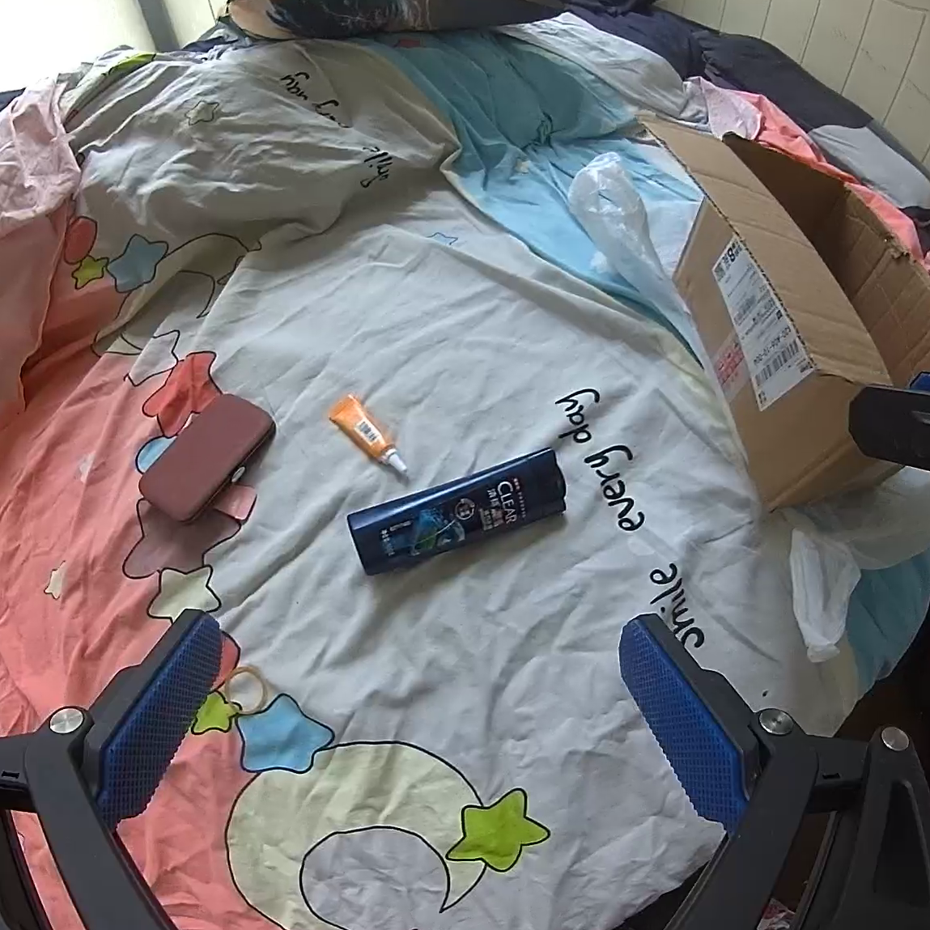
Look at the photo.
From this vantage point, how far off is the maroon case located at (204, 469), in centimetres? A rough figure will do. The depth is 33 centimetres.
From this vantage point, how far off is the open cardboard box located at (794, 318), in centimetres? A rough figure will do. The depth is 17 centimetres.
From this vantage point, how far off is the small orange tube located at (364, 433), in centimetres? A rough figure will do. The depth is 35 centimetres.
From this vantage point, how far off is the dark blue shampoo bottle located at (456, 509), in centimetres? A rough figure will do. The depth is 29 centimetres.
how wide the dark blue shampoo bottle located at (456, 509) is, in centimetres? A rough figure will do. 4 centimetres wide.
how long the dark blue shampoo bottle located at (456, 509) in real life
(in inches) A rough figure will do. 5 inches or so.
